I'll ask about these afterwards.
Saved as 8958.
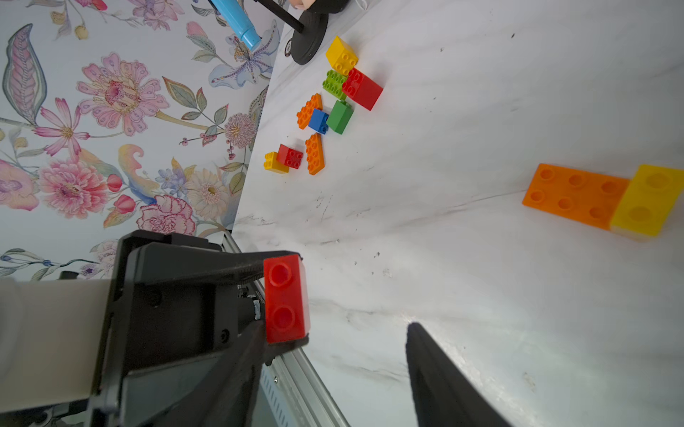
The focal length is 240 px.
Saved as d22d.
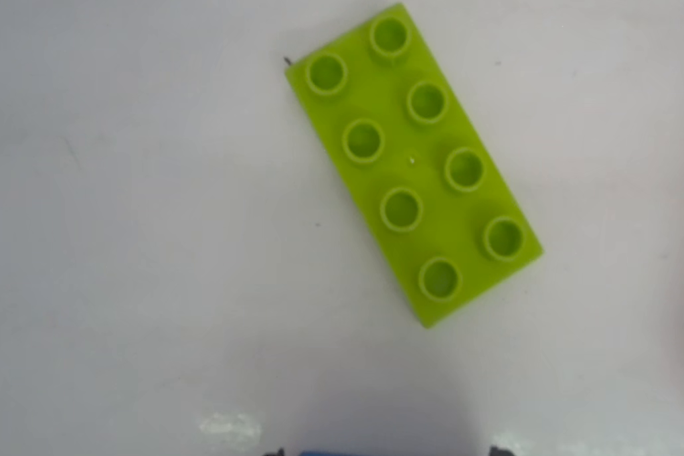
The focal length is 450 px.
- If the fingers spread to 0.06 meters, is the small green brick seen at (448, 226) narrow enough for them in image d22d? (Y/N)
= Y
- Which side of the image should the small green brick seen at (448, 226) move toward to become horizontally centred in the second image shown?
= left
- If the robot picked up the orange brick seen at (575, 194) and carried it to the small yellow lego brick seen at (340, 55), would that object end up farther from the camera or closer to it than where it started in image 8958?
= farther
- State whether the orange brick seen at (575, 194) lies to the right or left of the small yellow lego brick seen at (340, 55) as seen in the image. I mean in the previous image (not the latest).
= right
